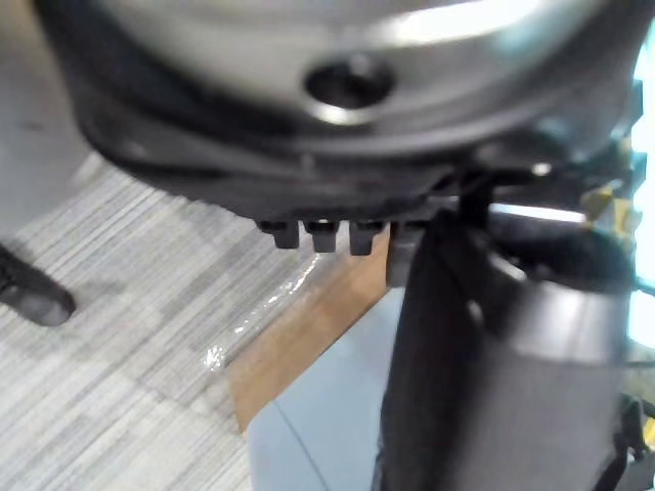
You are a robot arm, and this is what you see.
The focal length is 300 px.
[request] Camera distance of the spot at pixel (x=248, y=372)?
(a) 2687 millimeters
(b) 591 millimeters
(c) 1261 millimeters
[reply] b
[request] If you measured from the camera, would the spot at pixel (x=184, y=367) or the spot at pixel (x=176, y=223) be closer?
(a) the spot at pixel (x=184, y=367)
(b) the spot at pixel (x=176, y=223)
[reply] b
[request] I want to know how far the spot at pixel (x=112, y=68) is from the camera.
(a) 173 millimeters
(b) 20 millimeters
(c) 41 millimeters
(d) 84 millimeters
[reply] c
[request] Which is closer to where the photo was taken from, the spot at pixel (x=42, y=395) or the spot at pixel (x=148, y=454)?
(a) the spot at pixel (x=42, y=395)
(b) the spot at pixel (x=148, y=454)
[reply] a
[request] Judge whether the spot at pixel (x=126, y=366) lies more than 1500 millimeters away from the camera.
(a) No
(b) Yes
[reply] a
